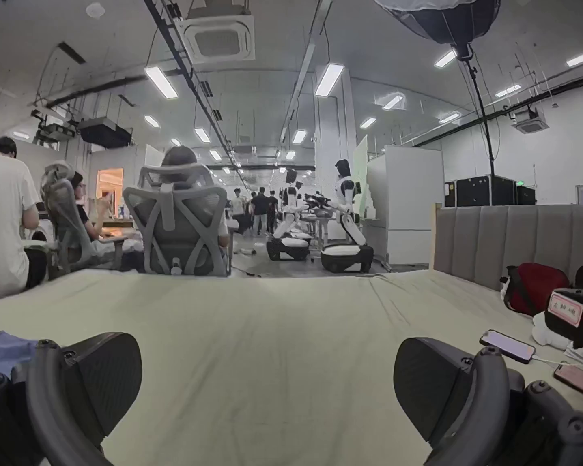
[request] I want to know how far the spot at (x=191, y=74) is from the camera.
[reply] 3.703 meters
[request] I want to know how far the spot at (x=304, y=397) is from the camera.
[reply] 0.326 meters
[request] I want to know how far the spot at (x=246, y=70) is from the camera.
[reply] 5.327 meters
